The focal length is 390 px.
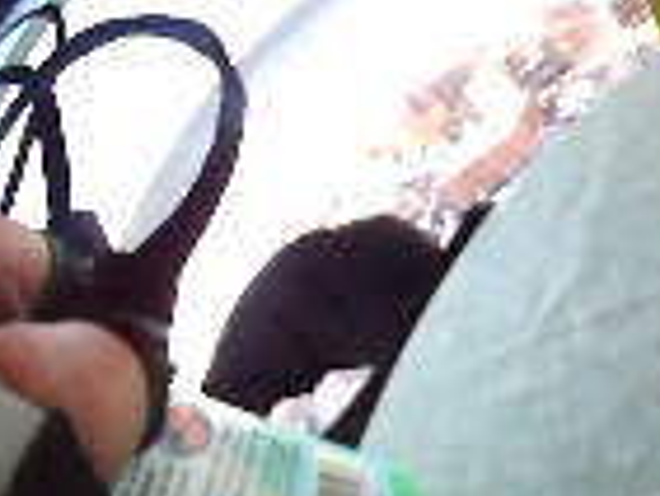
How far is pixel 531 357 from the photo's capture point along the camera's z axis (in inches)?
4.27

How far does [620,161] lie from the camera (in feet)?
0.455

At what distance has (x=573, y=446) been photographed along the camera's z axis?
69mm

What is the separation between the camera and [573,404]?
0.257ft

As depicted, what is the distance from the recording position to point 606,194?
13.2 cm

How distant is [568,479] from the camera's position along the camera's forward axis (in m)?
0.063

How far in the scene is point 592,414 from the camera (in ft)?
0.229

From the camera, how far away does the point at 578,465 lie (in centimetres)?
6.4

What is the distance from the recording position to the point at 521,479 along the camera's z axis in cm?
7.7
